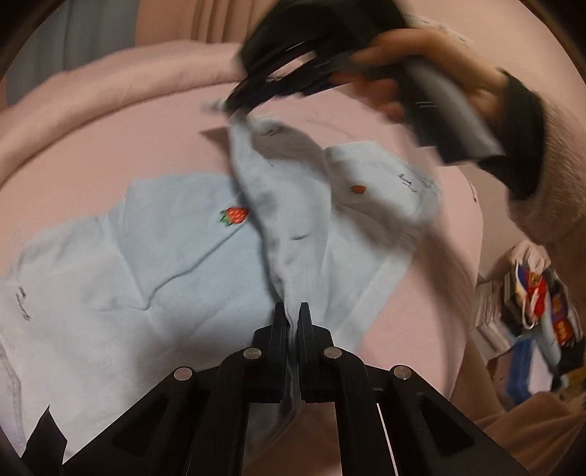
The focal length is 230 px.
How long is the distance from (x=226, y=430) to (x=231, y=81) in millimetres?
586

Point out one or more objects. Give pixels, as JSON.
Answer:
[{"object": "pants", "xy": [175, 278]}]

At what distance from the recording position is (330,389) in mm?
62

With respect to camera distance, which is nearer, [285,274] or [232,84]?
[285,274]

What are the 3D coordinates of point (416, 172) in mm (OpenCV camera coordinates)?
(188, -118, 288)

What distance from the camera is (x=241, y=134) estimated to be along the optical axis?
0.637 feet

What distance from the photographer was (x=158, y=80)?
0.928ft

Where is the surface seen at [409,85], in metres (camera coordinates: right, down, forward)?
(0.063, -0.088, 0.084)

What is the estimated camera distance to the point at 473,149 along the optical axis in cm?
7.7

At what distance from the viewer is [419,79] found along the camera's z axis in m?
0.077

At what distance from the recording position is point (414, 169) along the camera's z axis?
0.290m

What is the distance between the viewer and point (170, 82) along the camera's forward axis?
12.01 inches

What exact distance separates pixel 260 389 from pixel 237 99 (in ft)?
0.676

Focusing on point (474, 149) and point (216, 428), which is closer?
point (216, 428)

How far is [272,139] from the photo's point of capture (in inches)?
8.39

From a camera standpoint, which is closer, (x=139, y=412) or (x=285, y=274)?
(x=139, y=412)

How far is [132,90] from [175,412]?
479 mm

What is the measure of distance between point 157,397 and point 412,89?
17.2 centimetres
